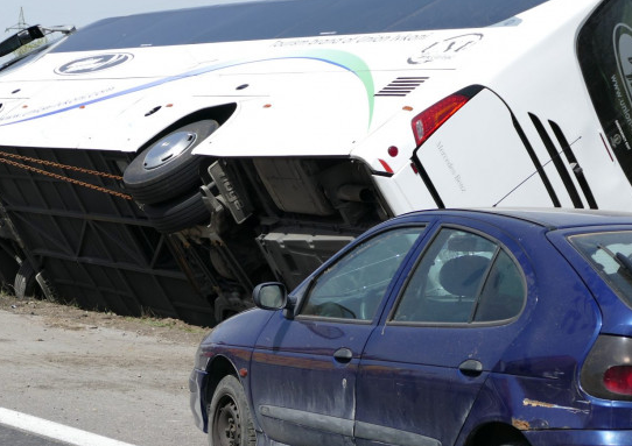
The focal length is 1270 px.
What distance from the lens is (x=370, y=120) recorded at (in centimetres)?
996

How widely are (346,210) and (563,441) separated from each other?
5892 mm

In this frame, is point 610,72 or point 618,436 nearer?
point 618,436

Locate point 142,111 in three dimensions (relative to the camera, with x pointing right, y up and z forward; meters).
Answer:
(-1.71, 1.10, 12.48)

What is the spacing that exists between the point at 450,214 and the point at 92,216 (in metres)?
8.22

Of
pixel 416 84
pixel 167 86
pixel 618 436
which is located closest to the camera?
pixel 618 436

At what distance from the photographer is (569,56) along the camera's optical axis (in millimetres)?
10731

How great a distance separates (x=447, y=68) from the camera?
10.3 metres

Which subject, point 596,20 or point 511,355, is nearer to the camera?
point 511,355

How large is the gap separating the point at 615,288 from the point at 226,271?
7.70 m

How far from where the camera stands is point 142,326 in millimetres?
13360

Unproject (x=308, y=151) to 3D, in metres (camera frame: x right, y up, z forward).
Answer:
(-0.06, 0.56, 10.01)

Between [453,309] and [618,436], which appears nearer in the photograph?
[618,436]

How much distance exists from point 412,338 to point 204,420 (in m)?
2.00

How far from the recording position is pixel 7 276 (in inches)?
635

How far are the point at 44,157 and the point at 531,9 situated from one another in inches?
209

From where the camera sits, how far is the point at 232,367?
6685mm

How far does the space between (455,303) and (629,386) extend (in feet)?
3.22

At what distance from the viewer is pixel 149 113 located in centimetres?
1234

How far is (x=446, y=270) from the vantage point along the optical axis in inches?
210

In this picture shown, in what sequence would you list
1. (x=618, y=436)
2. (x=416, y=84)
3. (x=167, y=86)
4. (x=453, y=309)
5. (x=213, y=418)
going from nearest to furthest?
1. (x=618, y=436)
2. (x=453, y=309)
3. (x=213, y=418)
4. (x=416, y=84)
5. (x=167, y=86)

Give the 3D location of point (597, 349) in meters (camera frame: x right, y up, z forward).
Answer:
(0.96, -0.44, 4.40)

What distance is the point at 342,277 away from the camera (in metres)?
6.03
